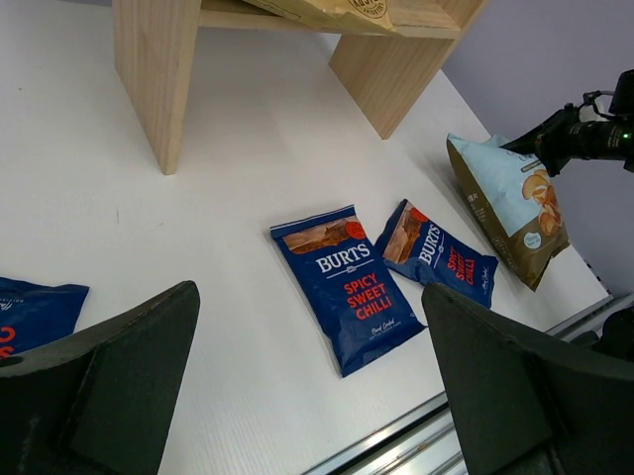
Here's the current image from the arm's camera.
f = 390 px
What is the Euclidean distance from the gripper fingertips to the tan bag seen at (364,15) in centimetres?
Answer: 33.3 cm
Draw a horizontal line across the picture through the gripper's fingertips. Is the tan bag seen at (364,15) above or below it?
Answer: above
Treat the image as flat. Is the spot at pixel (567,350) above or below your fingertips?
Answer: below
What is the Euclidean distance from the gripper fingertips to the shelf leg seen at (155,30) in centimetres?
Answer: 35.6 cm
